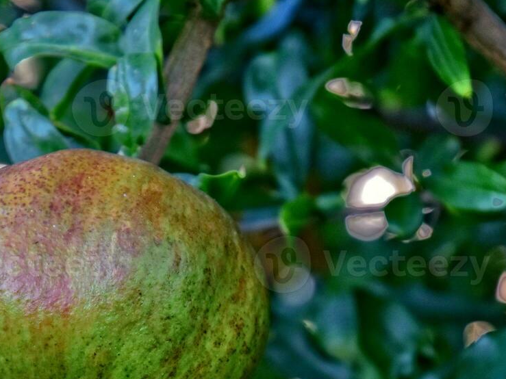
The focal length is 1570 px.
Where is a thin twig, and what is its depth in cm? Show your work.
Position in the image: (180, 79)
Opposite edges: (150, 162), (203, 13)
Span in pixels = √((203 - 150)² + (162 - 13)²) = 158 px
Physical span ≈ 3.6 cm
Distance from the camera = focal length × physical span / span in pixels = 1570 × 3.6 / 158 = 35.8 cm
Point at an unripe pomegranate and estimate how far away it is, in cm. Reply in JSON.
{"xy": [85, 330], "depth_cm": 31.1}
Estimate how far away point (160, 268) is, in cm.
31.6
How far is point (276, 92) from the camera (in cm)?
43.8
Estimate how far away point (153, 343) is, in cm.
31.4
